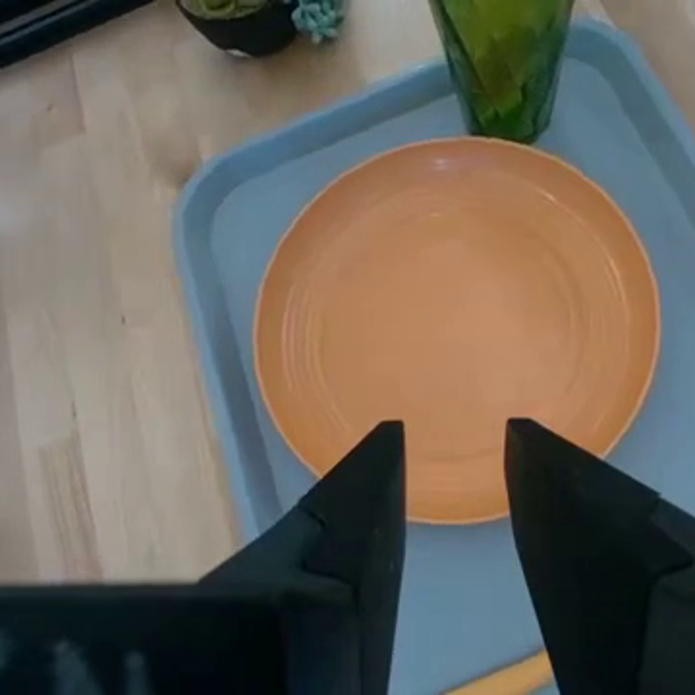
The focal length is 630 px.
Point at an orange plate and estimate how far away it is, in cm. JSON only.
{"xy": [454, 317], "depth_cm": 40.9}
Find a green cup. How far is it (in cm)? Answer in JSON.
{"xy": [500, 56], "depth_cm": 35.3}
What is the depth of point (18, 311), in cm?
49.6
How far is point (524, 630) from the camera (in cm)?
35.3
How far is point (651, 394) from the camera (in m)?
0.378
